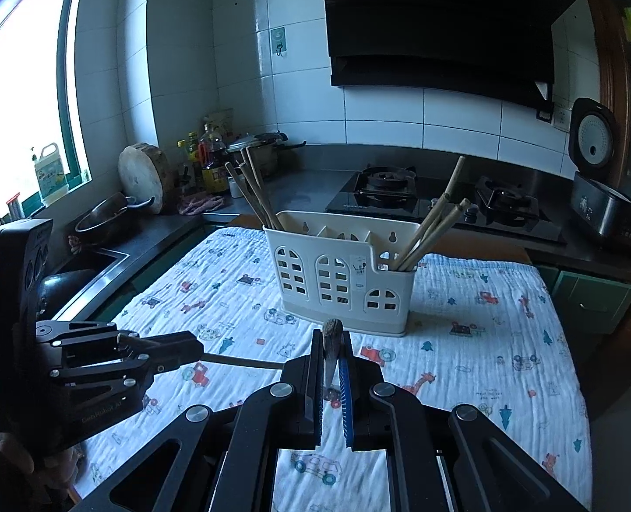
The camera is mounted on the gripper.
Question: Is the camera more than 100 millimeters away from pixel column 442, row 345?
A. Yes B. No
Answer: A. Yes

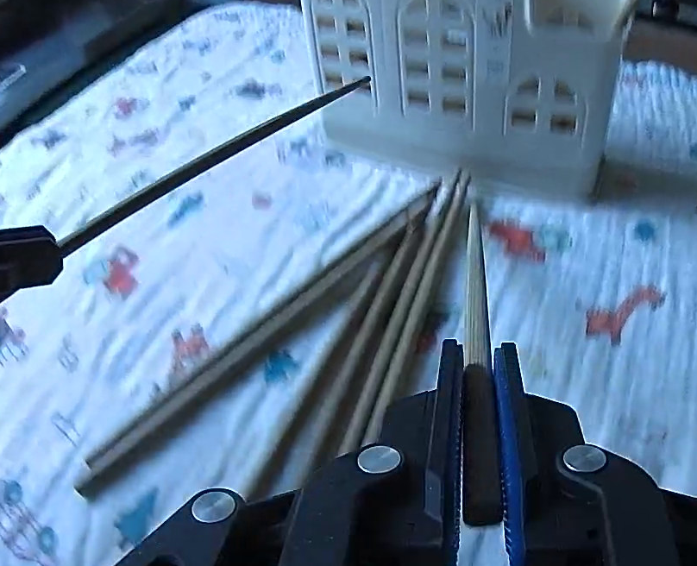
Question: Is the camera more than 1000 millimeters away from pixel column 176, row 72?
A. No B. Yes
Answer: A. No

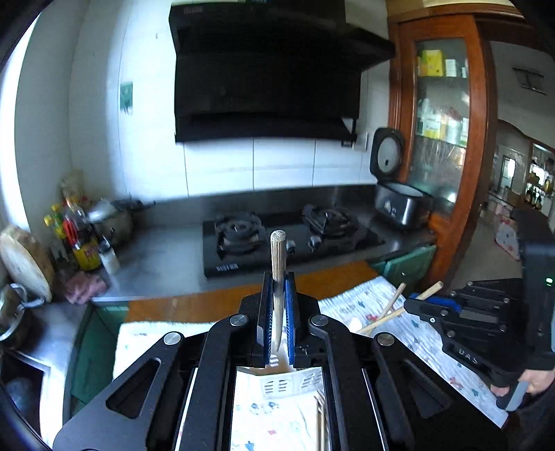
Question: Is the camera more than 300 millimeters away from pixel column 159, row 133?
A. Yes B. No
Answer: A. Yes

